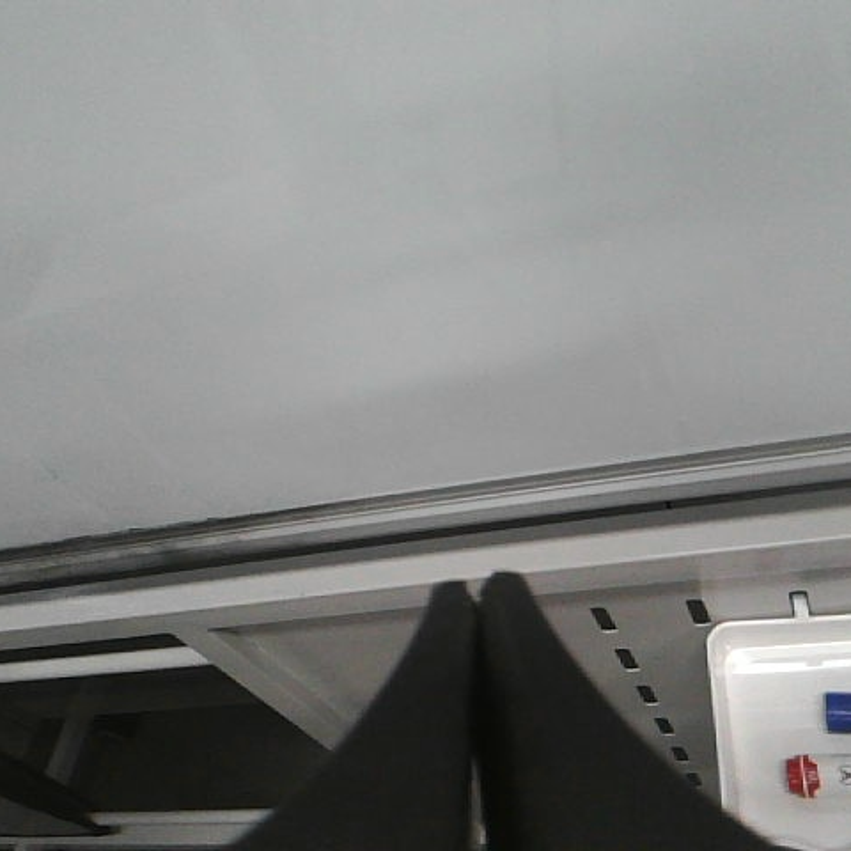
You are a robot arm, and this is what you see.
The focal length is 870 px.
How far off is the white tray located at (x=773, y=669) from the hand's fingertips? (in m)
0.283

